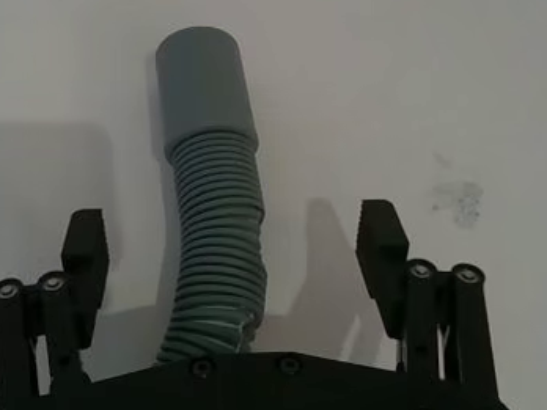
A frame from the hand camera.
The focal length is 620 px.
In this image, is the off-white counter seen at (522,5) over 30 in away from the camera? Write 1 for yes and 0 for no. 0
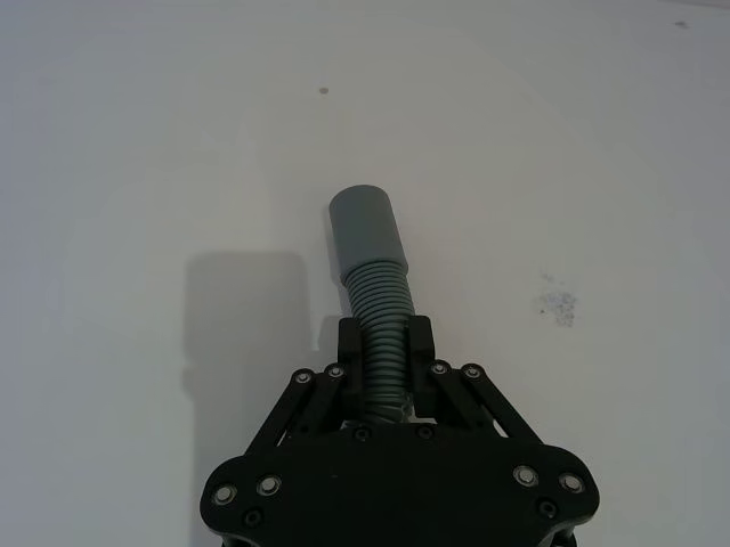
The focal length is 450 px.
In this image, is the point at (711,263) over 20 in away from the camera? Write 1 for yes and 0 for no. 0
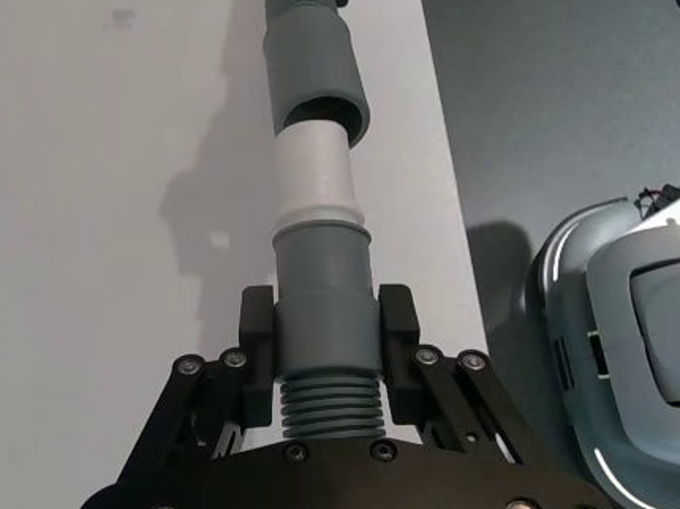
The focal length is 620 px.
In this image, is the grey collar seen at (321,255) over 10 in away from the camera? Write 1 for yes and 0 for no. 0
